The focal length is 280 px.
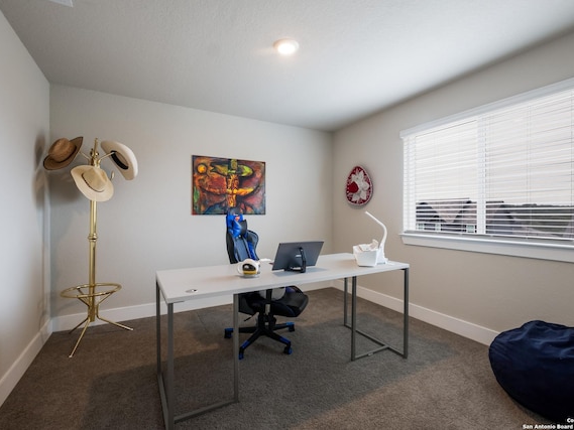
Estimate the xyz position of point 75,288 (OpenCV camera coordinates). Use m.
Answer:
(-1.93, 0.67, 2.50)

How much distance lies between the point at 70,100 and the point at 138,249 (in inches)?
66.6

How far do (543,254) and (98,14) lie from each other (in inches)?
144

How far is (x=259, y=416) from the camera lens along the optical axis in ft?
5.30

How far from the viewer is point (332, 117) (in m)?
3.76

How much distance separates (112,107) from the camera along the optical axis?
3006 mm

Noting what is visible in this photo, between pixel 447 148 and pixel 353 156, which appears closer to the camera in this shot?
pixel 447 148

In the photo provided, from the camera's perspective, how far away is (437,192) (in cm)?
297

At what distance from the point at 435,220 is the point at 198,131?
117 inches

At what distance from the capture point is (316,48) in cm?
217

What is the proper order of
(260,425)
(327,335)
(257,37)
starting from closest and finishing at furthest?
(260,425) → (257,37) → (327,335)

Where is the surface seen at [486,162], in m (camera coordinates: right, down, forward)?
(1.85, -0.49, 2.55)

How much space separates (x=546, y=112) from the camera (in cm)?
217

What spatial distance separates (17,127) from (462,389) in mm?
3691

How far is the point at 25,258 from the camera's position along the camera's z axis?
2186 mm

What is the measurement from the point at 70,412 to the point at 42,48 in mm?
2646

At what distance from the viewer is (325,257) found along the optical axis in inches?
104

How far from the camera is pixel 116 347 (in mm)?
2445

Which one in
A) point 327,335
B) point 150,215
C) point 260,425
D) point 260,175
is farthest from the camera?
point 260,175

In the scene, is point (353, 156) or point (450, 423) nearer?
point (450, 423)

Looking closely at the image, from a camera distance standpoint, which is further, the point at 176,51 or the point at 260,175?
the point at 260,175

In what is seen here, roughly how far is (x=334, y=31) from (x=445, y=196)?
6.46 ft

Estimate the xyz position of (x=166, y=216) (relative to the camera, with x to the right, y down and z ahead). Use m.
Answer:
(-1.44, 0.01, 3.29)
